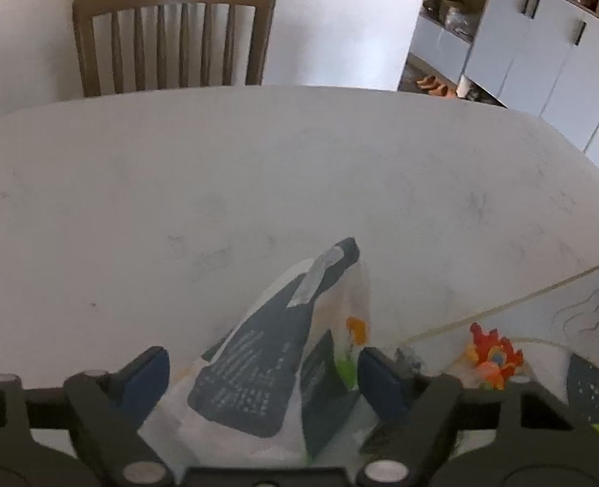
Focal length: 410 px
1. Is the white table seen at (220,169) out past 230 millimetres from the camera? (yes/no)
yes
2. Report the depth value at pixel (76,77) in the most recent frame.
approx. 884 millimetres
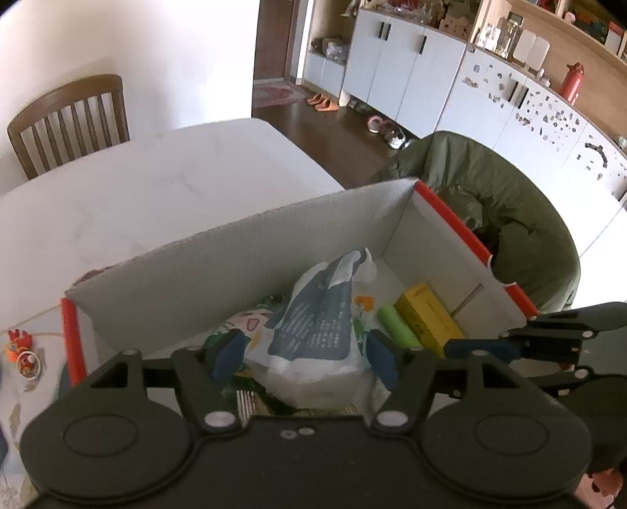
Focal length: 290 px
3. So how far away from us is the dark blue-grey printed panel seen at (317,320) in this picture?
approx. 169 millimetres
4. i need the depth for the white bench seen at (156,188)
approx. 336 millimetres
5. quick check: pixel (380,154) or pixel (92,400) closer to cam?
pixel (92,400)
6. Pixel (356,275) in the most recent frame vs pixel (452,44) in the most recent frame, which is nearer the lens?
pixel (356,275) in the most recent frame
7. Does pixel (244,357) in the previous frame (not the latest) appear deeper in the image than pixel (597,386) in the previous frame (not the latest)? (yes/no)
no
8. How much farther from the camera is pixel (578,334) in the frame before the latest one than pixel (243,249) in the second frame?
65 millimetres
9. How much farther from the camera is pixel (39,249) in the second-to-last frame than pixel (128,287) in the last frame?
69 millimetres
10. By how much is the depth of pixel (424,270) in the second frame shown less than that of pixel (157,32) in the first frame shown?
563 millimetres
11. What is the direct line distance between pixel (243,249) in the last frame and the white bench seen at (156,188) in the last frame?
approx. 234 millimetres
